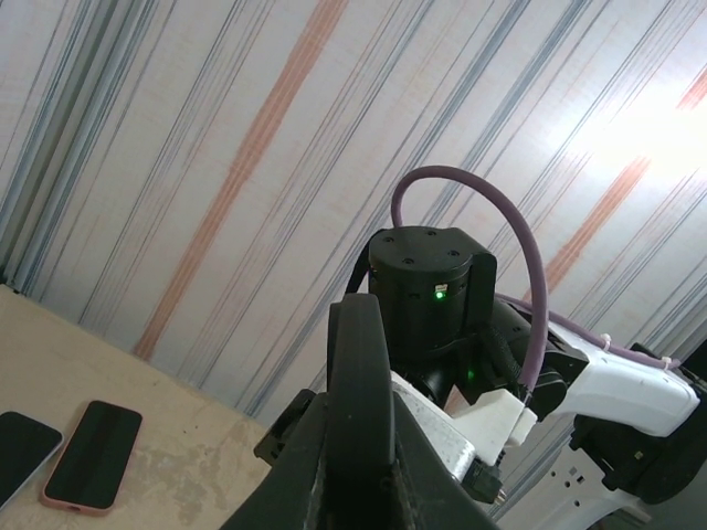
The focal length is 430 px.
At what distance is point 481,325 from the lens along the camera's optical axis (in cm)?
26.1

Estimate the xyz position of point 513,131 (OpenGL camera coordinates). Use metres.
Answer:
(0.252, 0.200, -0.659)

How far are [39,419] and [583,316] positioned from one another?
2.687ft

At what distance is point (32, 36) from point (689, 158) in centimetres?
93.9

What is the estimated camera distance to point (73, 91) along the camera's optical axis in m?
0.620

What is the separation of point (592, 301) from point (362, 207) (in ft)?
1.404

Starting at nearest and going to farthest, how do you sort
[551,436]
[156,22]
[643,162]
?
1. [156,22]
2. [643,162]
3. [551,436]

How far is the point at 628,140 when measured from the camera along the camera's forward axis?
0.660 m

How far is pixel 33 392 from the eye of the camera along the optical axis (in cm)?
53.8

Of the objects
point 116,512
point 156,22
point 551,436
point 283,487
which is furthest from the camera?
point 551,436

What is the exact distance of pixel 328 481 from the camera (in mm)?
70

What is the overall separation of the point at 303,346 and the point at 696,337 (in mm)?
692

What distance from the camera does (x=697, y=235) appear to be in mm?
700

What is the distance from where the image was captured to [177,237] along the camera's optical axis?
0.707 metres

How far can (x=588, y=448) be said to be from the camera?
445 mm

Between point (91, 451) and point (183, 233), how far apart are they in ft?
1.110

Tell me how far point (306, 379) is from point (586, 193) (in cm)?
56.5

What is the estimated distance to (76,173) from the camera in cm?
67.7

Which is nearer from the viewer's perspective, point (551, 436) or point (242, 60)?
point (242, 60)

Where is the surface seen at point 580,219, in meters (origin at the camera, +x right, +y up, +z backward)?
(0.376, 0.070, -0.695)

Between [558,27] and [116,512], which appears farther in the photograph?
[558,27]

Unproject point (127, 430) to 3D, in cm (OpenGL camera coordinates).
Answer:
(-28.8, -21.8, -55.5)

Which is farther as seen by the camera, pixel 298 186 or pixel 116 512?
pixel 298 186
